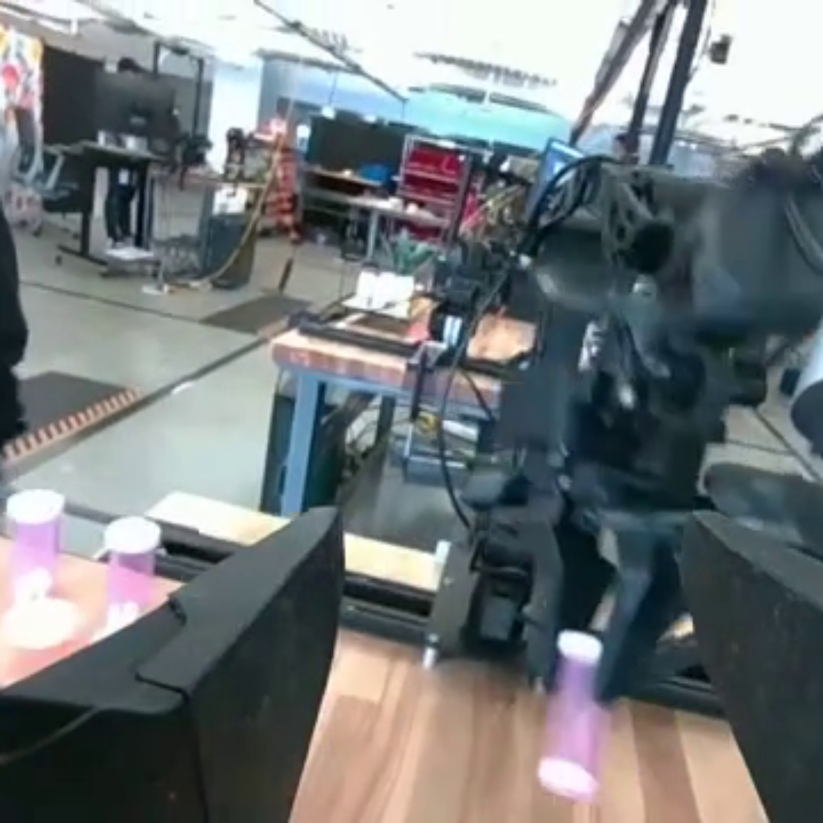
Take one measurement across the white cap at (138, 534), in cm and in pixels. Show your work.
Real size ~ 2.9 cm
Edges: (104, 534), (161, 534)
Apparent size = 161 - 104 = 57 px
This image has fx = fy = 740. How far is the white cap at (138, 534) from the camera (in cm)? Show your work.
Distance = focal length * real size / apparent size = 740 * 2.9 / 57 = 37.6 cm
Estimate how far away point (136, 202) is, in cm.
533.7
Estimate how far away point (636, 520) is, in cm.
36.3
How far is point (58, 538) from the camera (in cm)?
42.5
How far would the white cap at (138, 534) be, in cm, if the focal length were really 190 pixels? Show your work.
Distance = focal length * real size / apparent size = 190 * 2.9 / 57 = 9.7 cm
